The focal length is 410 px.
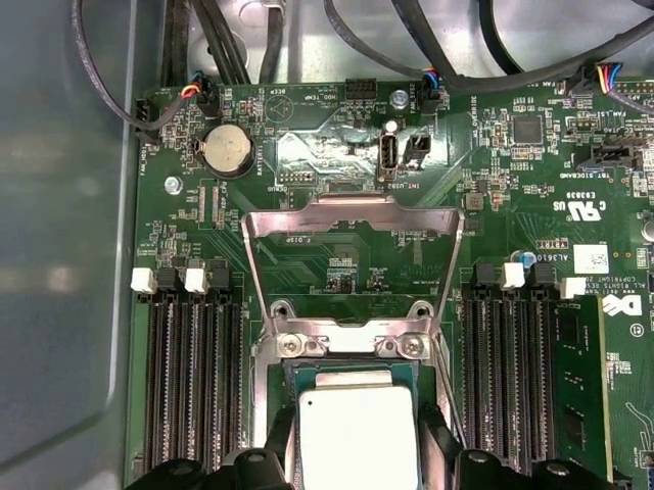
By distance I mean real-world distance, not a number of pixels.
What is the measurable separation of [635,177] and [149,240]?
199 mm

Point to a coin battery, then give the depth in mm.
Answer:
(226,151), 165 mm

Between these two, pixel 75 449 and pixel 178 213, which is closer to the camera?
pixel 75 449

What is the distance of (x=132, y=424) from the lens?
160mm

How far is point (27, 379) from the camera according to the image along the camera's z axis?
11.7 cm

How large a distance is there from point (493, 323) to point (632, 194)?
0.077 m

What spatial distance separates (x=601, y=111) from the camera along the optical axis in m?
0.163

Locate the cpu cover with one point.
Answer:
(353,207)

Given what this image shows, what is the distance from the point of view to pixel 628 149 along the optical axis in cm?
15.0

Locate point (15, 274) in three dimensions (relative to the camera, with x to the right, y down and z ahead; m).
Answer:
(-0.088, 0.007, 0.113)

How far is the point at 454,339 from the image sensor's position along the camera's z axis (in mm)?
157

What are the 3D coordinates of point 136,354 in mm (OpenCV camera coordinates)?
(-76, 42, 162)

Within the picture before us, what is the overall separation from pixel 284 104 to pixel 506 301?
4.70 inches

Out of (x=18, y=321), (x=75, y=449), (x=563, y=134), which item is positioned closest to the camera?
(x=18, y=321)

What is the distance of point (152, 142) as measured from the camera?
0.170 metres

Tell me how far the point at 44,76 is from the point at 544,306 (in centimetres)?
18.7

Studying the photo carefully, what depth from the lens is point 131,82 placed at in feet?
0.550

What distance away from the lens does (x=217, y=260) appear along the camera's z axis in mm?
166

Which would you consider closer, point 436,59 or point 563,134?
point 436,59
